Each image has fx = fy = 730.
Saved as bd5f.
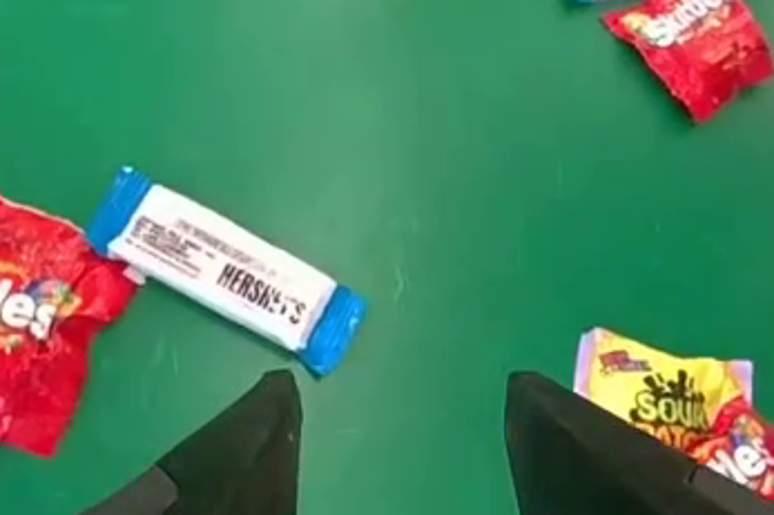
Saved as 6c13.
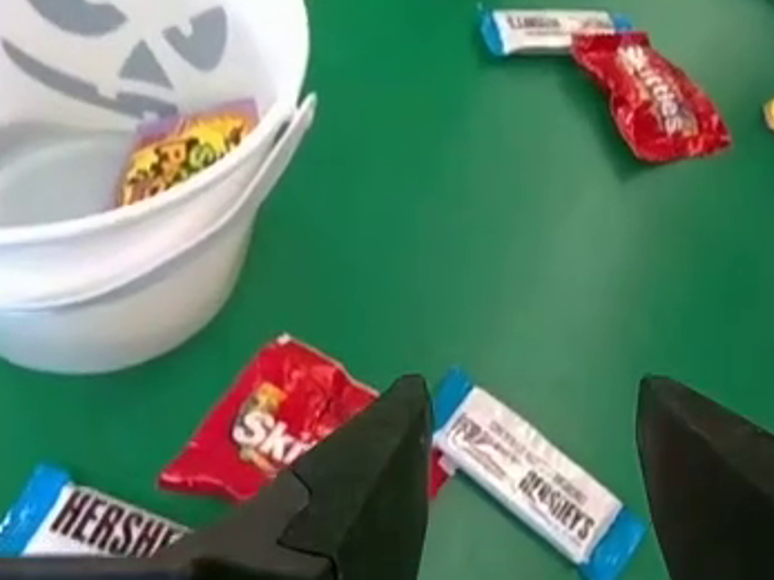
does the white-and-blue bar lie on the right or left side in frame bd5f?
Left
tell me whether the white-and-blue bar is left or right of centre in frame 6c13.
Right
